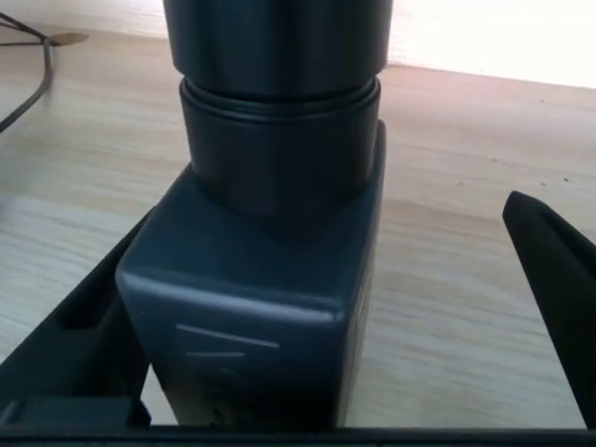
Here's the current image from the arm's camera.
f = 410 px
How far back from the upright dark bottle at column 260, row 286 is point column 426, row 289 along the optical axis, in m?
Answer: 0.134 metres.
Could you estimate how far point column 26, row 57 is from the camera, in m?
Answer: 0.444 metres.
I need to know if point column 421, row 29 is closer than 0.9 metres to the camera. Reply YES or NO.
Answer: YES.
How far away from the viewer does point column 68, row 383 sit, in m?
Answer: 0.067 metres.
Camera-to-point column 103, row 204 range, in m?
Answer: 0.248 metres.
